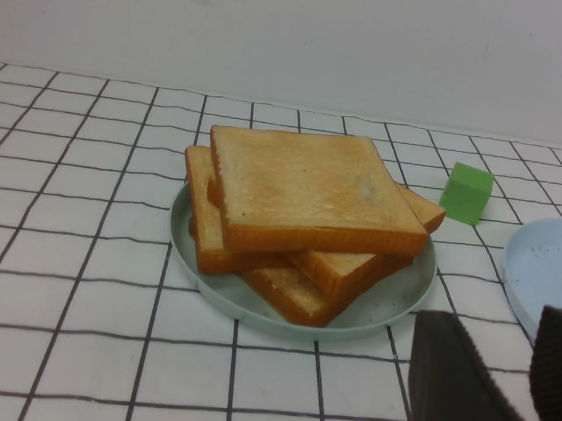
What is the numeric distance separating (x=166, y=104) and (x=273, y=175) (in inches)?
9.22

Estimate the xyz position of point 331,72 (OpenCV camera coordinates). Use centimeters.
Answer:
(5.3, -14.3, 55.0)

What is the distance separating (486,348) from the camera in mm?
327

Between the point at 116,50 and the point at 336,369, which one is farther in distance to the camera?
the point at 116,50

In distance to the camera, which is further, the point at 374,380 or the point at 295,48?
the point at 295,48

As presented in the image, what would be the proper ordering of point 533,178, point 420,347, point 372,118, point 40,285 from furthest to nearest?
point 372,118
point 533,178
point 40,285
point 420,347

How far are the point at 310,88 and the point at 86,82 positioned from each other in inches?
8.76

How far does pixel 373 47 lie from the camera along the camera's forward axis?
0.536 metres

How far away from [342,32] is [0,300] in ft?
1.276

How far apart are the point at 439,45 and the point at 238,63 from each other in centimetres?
20.5

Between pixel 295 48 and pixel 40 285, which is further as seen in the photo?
pixel 295 48

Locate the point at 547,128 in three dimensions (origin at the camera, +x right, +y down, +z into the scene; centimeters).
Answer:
(30.2, -9.3, 59.7)

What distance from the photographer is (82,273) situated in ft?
1.047

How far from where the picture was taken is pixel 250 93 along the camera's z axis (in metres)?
0.561

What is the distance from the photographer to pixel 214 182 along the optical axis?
0.328 metres

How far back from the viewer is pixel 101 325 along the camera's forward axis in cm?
29.1

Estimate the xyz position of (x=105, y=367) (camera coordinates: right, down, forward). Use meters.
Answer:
(-0.089, 0.080, 0.271)

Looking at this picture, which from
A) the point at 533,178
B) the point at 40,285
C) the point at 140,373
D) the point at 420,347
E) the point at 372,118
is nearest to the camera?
the point at 420,347

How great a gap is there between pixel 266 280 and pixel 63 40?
1.165ft

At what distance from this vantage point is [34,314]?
11.39 inches

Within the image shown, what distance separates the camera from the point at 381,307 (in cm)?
33.6

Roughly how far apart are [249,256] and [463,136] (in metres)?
0.356

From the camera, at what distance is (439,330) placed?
10.3 cm
